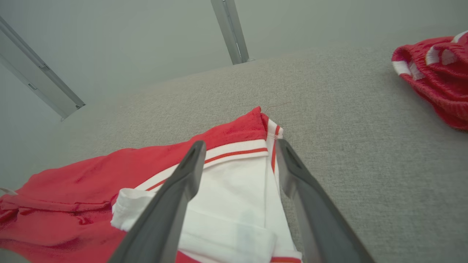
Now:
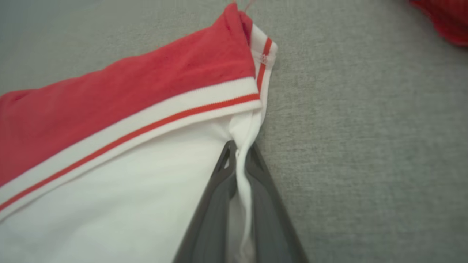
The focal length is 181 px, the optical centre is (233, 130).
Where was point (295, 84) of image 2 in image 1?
[342, 149]
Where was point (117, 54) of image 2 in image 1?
[213, 120]
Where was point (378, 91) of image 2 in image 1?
[399, 157]
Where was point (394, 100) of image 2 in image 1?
[411, 163]
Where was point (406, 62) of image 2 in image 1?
[418, 138]
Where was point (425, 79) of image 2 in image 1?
[432, 150]
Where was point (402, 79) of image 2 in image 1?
[416, 150]
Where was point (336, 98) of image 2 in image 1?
[371, 160]
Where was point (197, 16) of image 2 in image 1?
[267, 98]
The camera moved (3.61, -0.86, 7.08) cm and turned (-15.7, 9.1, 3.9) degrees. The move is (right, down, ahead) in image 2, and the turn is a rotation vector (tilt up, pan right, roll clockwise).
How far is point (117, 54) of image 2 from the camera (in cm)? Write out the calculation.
Same point in image 1: (213, 120)
Lens distortion: small
With the camera's turn undone = (213, 120) rotated by (15.7, -9.1, -3.9) degrees = (179, 69)
Parallax in x = 179 - 117 = 62 px
Pixels from centre = 179 - 233 = -54 px
Depth = (focal length × move right - pixels from centre × move ahead) / parallax = (181 × 3.61 - (-54) × 7.08) / 62 = (653.41 - (-382.32)) / 62 = 1035.73 / 62 = 16.7 cm
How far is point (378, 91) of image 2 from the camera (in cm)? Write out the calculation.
Same point in image 1: (399, 157)
Lens distortion: too large to triangulate
Depth ≈ 9.4 cm
